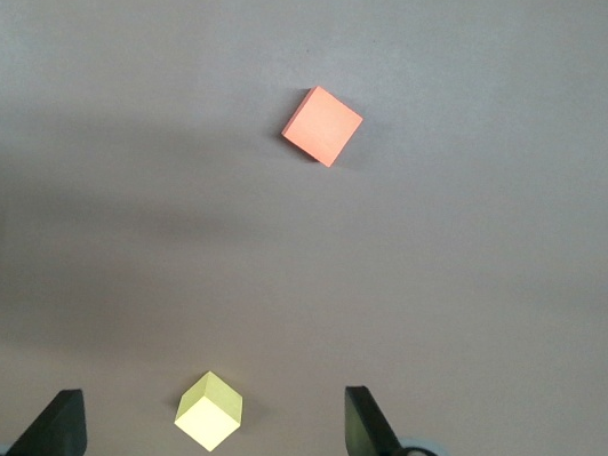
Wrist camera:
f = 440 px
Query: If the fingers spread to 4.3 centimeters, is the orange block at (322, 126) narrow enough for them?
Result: no
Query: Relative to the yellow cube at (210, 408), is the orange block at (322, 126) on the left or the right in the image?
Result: right
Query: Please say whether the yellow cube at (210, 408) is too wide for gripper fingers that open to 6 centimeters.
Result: yes
